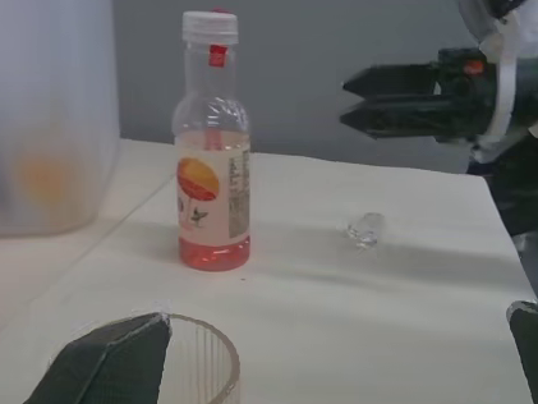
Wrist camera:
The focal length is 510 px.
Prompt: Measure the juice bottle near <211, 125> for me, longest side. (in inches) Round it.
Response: ~8 inches

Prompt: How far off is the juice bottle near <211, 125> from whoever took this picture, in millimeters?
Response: ~382 millimeters

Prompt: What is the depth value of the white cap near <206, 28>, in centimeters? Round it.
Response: ~36 centimeters

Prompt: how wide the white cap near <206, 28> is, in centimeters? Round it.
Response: ~2 centimeters

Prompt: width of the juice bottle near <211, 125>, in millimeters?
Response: ~57 millimeters

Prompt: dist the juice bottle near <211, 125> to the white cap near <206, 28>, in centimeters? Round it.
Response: ~7 centimeters

